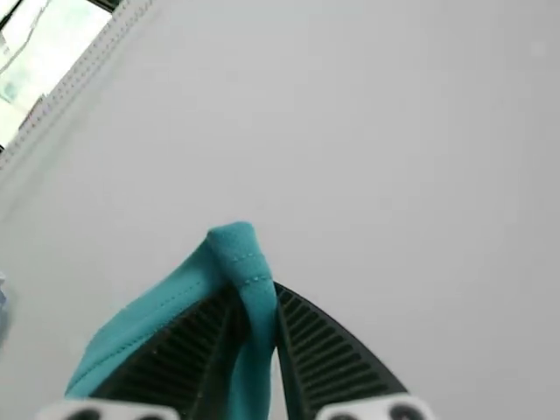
The spot at (26,150) is farther from the camera than the spot at (543,286) by 10 inches.
From the lens, the spot at (45,352) is about 24 inches away.
Of the spot at (467,150) and the spot at (457,338), the lower depth value goes to the spot at (457,338).
Taking depth into account, the spot at (272,52) and the spot at (26,150) are 21 inches apart.
Relative to the camera, the spot at (272,52) sits at a depth of 30 inches.
A straight line from the spot at (467,150) to the spot at (543,286) would be 9 inches long.
From where the picture was taken, the spot at (427,318) is about 22 inches away.
